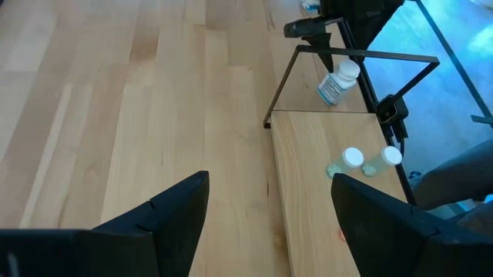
The lateral offset of the white-capped bottle at (x=351, y=158) from the gripper fingertips is 0.12m to the right.
Distance from the claw tips to the large white bottle at (x=337, y=83) is estimated at 0.40m.
Seen from the camera, the white-capped bottle at (x=351, y=158) lies at a depth of 0.32m.
